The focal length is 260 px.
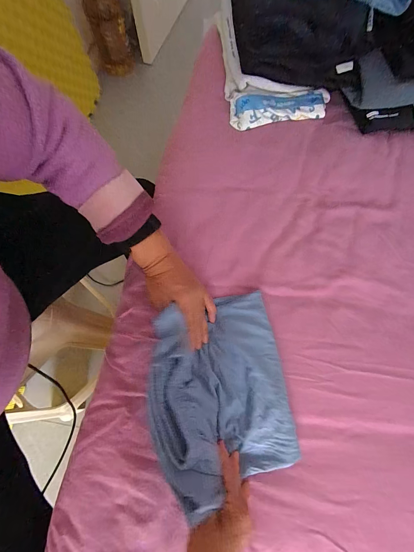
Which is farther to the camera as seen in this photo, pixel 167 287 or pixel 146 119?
pixel 146 119

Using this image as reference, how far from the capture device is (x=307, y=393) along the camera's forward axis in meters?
0.401

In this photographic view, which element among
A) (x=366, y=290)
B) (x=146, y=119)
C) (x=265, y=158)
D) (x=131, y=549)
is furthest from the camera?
(x=146, y=119)

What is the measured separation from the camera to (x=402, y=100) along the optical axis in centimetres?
51.0

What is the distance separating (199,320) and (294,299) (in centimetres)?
16.8

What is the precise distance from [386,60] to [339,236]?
339 mm

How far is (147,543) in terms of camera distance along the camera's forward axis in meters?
0.330

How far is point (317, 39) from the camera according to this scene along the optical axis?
473 millimetres

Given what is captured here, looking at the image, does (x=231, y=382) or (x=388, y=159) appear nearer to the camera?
(x=231, y=382)

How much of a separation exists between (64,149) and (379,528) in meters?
0.611

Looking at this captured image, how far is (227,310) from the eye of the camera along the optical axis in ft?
1.406

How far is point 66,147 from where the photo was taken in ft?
0.924

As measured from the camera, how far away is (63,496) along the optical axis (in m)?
0.358

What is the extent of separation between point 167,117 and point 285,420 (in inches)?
59.47

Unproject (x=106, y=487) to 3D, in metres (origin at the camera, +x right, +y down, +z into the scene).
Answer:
(-0.133, 0.280, 0.349)

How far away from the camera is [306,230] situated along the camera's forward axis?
485mm

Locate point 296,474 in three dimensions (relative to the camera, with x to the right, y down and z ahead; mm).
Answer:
(125, 278, 369)

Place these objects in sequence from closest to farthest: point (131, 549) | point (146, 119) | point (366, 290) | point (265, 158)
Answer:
point (131, 549) → point (366, 290) → point (265, 158) → point (146, 119)

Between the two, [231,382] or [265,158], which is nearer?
[231,382]

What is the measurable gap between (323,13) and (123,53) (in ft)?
4.164

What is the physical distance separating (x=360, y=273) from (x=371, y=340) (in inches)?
4.52

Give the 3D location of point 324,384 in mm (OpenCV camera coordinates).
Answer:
(181, 166, 404)

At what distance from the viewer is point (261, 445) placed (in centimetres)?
37.0
